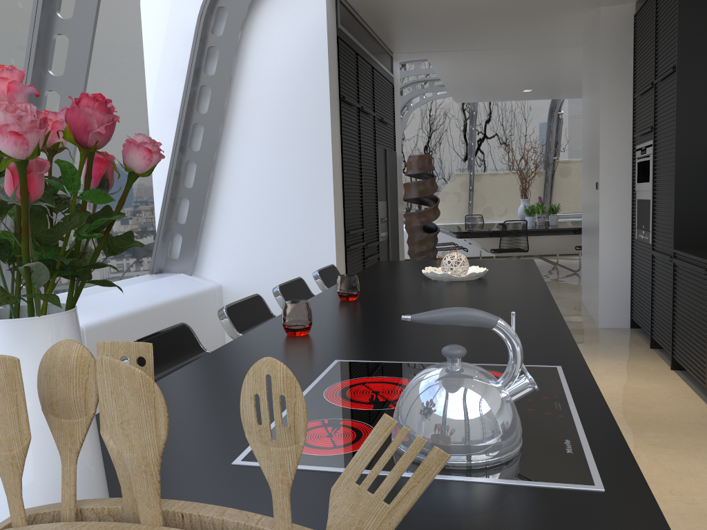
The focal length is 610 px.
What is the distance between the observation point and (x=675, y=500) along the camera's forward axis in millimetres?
2508

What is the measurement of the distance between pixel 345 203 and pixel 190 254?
4.31ft

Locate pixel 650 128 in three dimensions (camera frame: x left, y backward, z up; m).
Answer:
(-2.33, -4.80, 1.08)

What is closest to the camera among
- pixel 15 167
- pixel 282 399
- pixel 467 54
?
pixel 15 167

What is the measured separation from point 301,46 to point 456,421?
4.14 m

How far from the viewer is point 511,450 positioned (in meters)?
0.97

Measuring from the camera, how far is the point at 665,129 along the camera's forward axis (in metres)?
4.43

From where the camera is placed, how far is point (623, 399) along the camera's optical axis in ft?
12.3

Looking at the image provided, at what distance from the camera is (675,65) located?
4168 mm

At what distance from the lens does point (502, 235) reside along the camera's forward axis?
900 centimetres

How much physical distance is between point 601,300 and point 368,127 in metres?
2.71

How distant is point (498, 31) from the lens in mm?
6132

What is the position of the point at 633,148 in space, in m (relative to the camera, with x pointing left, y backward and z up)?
(-2.51, -5.49, 1.04)

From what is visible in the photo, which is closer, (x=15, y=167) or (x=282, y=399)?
(x=15, y=167)

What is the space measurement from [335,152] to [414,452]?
4404 mm

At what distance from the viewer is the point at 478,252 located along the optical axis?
12.3 m

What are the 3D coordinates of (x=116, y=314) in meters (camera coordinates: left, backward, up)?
(1.43, -3.70, -0.30)

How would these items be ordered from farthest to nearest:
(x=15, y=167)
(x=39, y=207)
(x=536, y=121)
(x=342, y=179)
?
(x=536, y=121)
(x=342, y=179)
(x=39, y=207)
(x=15, y=167)

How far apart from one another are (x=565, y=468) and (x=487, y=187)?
11935 millimetres

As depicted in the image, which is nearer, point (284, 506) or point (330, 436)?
point (284, 506)

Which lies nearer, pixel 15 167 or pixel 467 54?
pixel 15 167

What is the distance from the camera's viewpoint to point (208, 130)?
15.6 ft

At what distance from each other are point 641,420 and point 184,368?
2.79 metres
